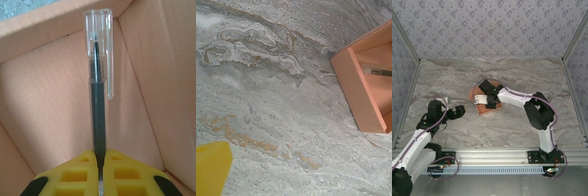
How far to go forward till I'm level with the pen @ (379, 70)?
1. 51.4 centimeters 2. 16.5 centimeters 3. 29.1 centimeters 4. 90.8 centimeters
2.
How much left-right adjustment before the fingers are lined up with the pen @ (379, 70)?
1. left: 7.4 centimeters 2. right: 7.4 centimeters
2.
